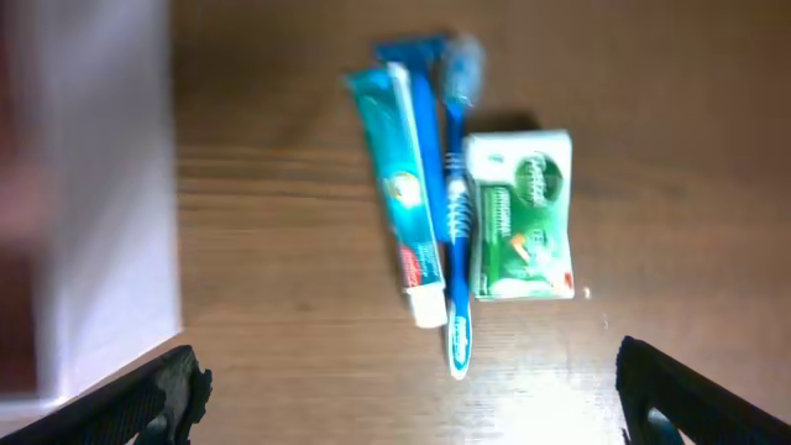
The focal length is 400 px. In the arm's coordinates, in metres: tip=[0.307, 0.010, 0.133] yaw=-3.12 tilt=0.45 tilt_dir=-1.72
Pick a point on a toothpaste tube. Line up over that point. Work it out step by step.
Toothpaste tube: at (380, 84)
Where the gripper would land: (374, 283)
Gap right in the picture ≈ 0.002 m
Gap up in the picture ≈ 0.114 m
Picture right, in the arm's axes = (cos(yaw), sin(yaw)) = (cos(-3.12), sin(-3.12)) = (-1.000, -0.022)
Picture up, in the arm's axes = (-sin(yaw), cos(yaw)) = (0.022, -1.000)
Move = gap right × picture right + gap up × picture up = 0.002 × (-1.000, -0.022) + 0.114 × (0.022, -1.000) = (0.001, -0.114) m
New position = tip + move = (0.307, 0.010) + (0.001, -0.114) = (0.308, -0.104) m
Distance to move = √(0.001² + (-0.114)²) = 0.114 m
Lined up already (within 0.02 m)? 0.114 ≥ 0.02, so no
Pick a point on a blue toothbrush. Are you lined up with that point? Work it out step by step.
Blue toothbrush: at (462, 79)
Where the gripper would land: (374, 283)
Gap right in the picture ≈ 0.046 m
Gap up in the picture ≈ 0.113 m
Picture right, in the arm's axes = (cos(yaw), sin(yaw)) = (cos(-3.12), sin(-3.12)) = (-1.000, -0.022)
Picture up, in the arm's axes = (-sin(yaw), cos(yaw)) = (0.022, -1.000)
Move = gap right × picture right + gap up × picture up = 0.046 × (-1.000, -0.022) + 0.113 × (0.022, -1.000) = (-0.044, -0.114) m
New position = tip + move = (0.307, 0.010) + (-0.044, -0.114) = (0.263, -0.104) m
Distance to move = √((-0.044)² + (-0.114)²) = 0.122 m
Lined up (within 0.02 m)? 0.122 ≥ 0.02, so no
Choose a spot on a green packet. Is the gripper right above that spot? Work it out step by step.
Green packet: at (517, 161)
Where the gripper would land: (374, 283)
Gap right in the picture ≈ 0.073 m
Gap up in the picture ≈ 0.067 m
Picture right, in the arm's axes = (cos(yaw), sin(yaw)) = (cos(-3.12), sin(-3.12)) = (-1.000, -0.022)
Picture up, in the arm's axes = (-sin(yaw), cos(yaw)) = (0.022, -1.000)
Move = gap right × picture right + gap up × picture up = 0.073 × (-1.000, -0.022) + 0.067 × (0.022, -1.000) = (-0.072, -0.069) m
New position = tip + move = (0.307, 0.010) + (-0.072, -0.069) = (0.235, -0.059) m
Distance to move = √((-0.072)² + (-0.069)²) = 0.100 m
Lined up (within 0.02 m)? 0.100 ≥ 0.02, so no
